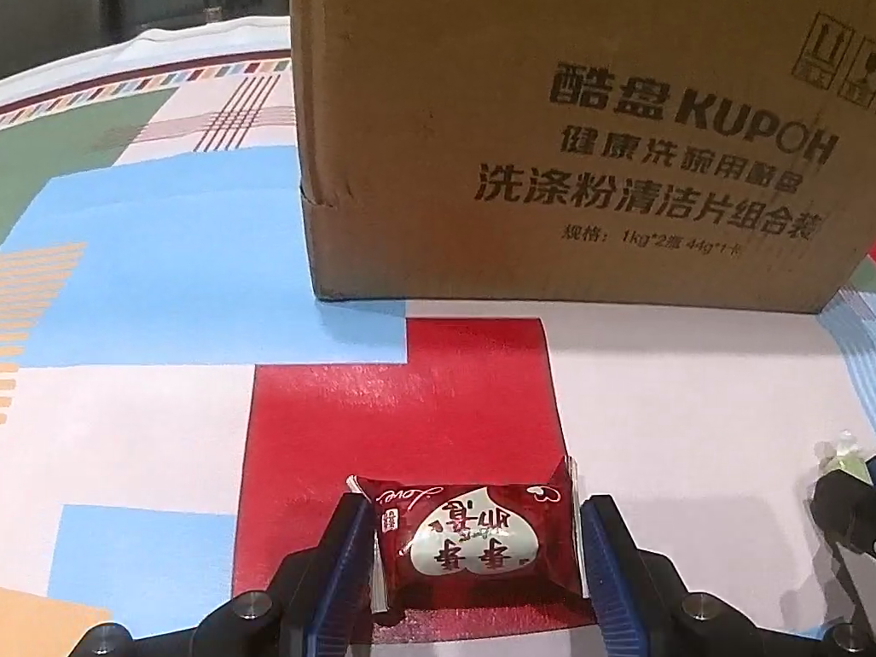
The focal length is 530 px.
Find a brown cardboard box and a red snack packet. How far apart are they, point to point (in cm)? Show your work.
Brown cardboard box: pixel (569, 80), depth ~ 12.0 cm
Red snack packet: pixel (450, 542), depth ~ 10.5 cm
Gap across the image ~ 11.5 cm
Depth gap = 12.0 - 10.5 = 1.5 cm
Distance = sqrt(gap across the image**2 + depth gap**2) = sqrt(11.5**2 + 1.5**2) = 11.6 cm
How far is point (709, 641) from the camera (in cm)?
6.5
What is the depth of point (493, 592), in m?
0.127
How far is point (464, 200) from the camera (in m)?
0.150
